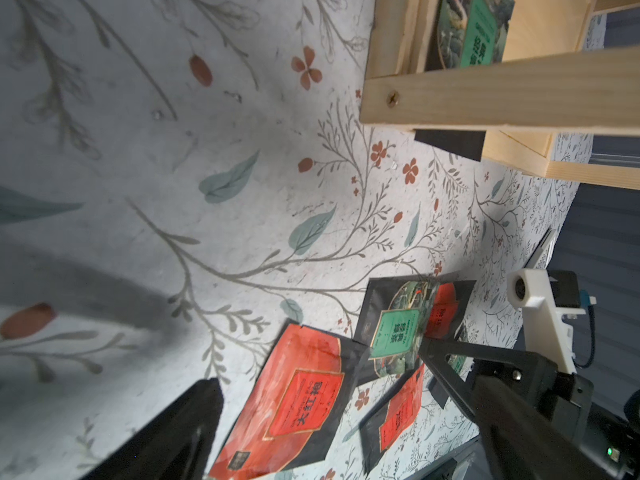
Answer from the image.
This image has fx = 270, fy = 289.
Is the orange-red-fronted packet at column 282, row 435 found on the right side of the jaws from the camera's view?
No.
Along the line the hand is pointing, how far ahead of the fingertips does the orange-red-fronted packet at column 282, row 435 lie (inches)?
1.1 inches.
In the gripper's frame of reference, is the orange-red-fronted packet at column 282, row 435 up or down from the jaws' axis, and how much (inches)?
3.0 inches down.
